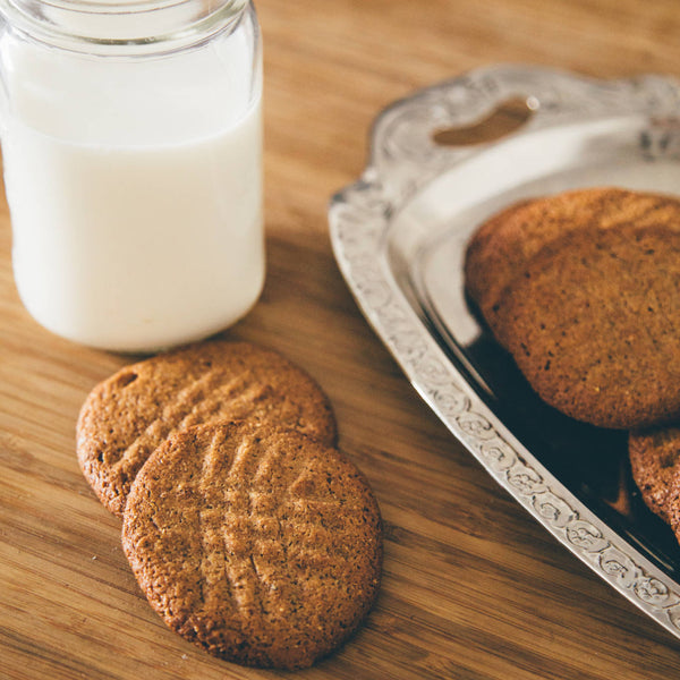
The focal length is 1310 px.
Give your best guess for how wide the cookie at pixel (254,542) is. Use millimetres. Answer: 71
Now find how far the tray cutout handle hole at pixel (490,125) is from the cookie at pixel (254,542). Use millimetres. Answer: 221
